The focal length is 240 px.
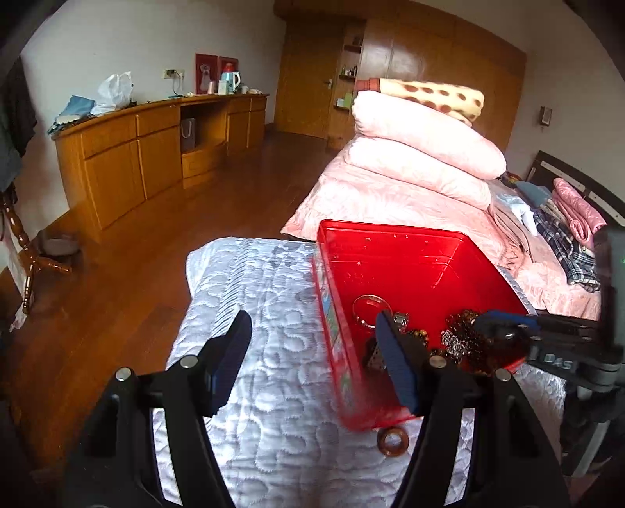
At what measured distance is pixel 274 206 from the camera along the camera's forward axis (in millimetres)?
1545

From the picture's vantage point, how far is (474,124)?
7.881 ft

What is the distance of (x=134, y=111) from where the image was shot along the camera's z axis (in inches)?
33.85

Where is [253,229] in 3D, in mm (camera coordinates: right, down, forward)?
(-338, -151, 1313)

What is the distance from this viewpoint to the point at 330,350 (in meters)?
0.217

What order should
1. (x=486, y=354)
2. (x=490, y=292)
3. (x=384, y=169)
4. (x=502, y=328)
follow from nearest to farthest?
(x=502, y=328) < (x=486, y=354) < (x=490, y=292) < (x=384, y=169)

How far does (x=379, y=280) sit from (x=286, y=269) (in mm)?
128

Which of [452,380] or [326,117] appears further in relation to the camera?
[326,117]

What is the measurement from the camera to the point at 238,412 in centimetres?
16.4

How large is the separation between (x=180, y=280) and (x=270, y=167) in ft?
5.043

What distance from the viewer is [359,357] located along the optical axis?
0.228 metres

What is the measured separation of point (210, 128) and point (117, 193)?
1.168m

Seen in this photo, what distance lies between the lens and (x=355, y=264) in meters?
0.339

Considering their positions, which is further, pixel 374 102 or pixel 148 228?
pixel 148 228

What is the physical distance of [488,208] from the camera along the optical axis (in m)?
0.825

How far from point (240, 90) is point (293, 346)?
99.04 inches

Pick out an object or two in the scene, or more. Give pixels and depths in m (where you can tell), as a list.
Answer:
- clear bangle (369, 309)
- red box (391, 254): 0.345 m
- brown ring (393, 440)
- white quilted cover (254, 313)

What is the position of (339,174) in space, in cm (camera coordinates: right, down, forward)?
(8.7, -28.3, 79.4)
